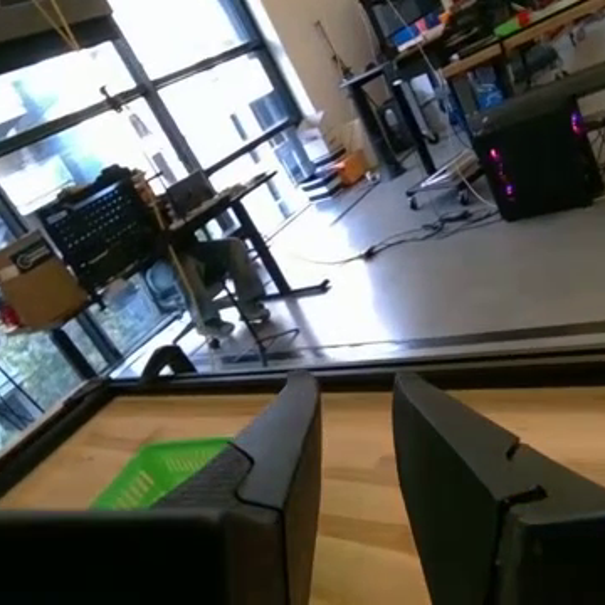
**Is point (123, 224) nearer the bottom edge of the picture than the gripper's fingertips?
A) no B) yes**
A

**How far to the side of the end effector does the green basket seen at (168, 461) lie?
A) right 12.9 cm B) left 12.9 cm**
B

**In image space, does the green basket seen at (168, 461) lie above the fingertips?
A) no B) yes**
A

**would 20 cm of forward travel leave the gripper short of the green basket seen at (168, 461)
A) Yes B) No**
A

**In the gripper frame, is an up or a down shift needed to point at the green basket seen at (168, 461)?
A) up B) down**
B

